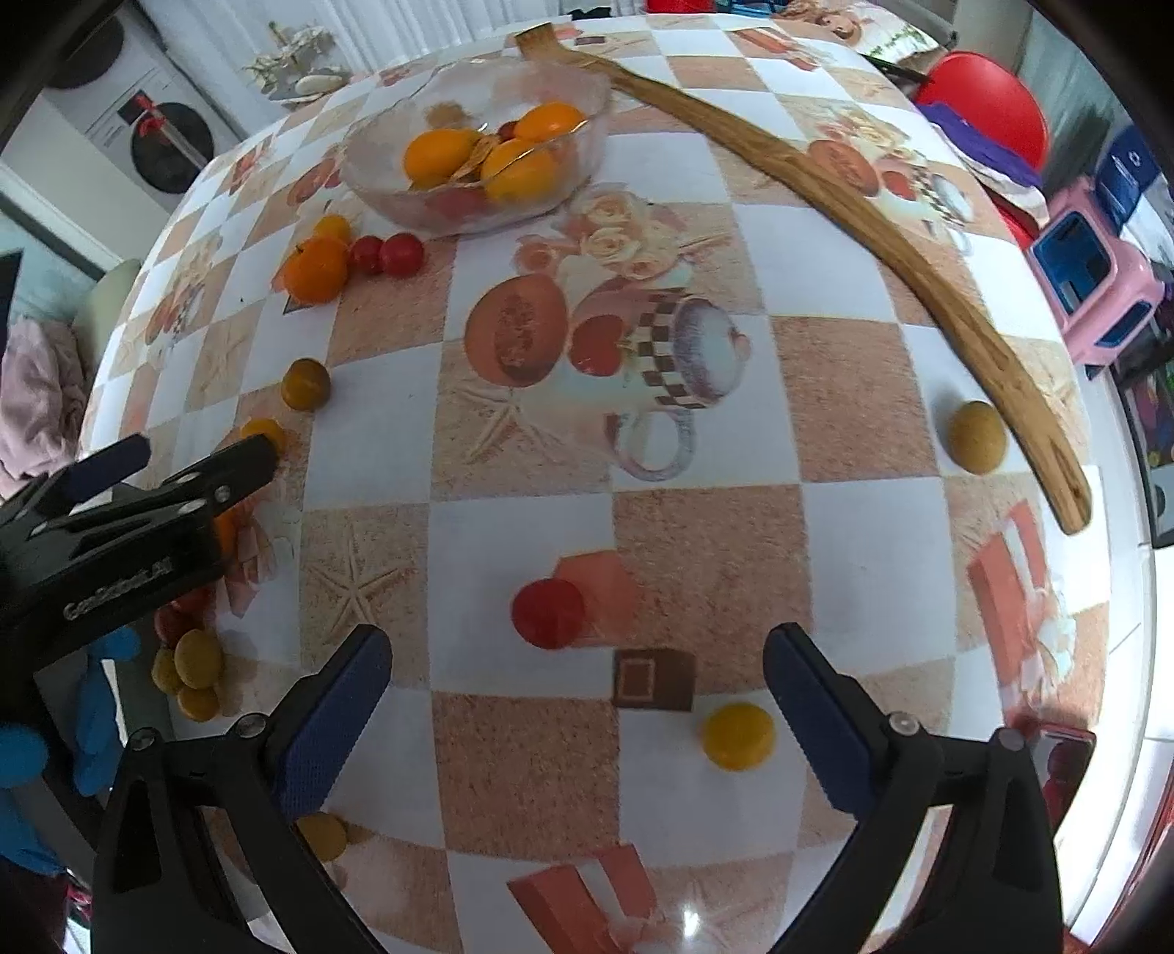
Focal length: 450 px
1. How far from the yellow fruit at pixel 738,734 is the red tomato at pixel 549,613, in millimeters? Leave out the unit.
69
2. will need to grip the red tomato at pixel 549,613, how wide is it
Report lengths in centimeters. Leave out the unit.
2.4
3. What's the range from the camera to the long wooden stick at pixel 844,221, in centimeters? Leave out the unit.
14.6
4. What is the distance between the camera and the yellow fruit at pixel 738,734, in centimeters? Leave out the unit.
11.2
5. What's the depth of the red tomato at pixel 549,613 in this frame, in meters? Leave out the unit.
0.138
